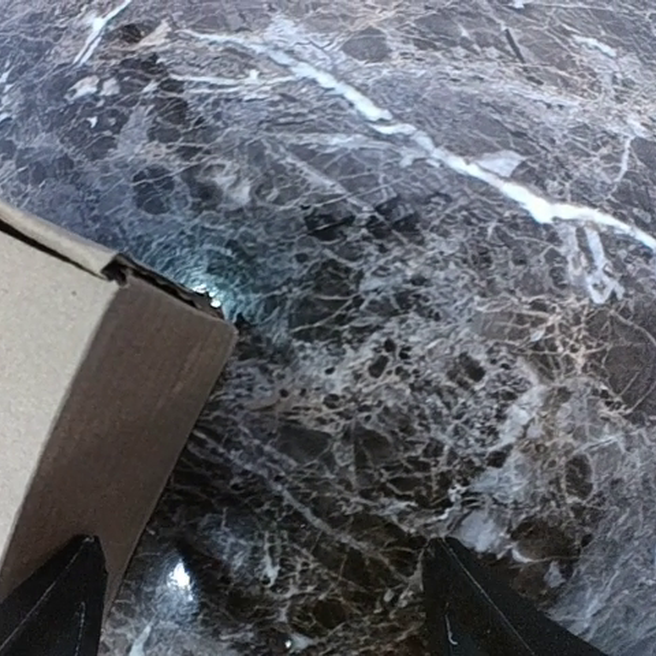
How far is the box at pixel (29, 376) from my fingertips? The gap between the jaw tips and the box at pixel (29, 376) is about 2.5 in.
